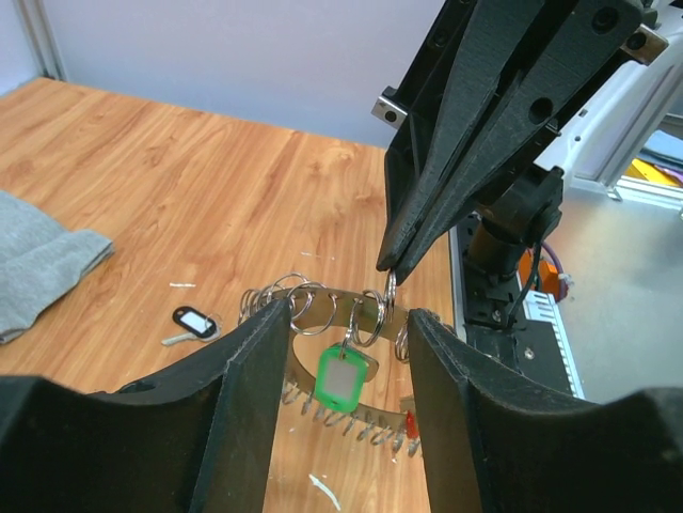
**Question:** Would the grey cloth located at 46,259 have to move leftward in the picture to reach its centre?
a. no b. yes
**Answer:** a

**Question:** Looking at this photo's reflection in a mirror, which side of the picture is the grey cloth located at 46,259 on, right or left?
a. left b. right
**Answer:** b

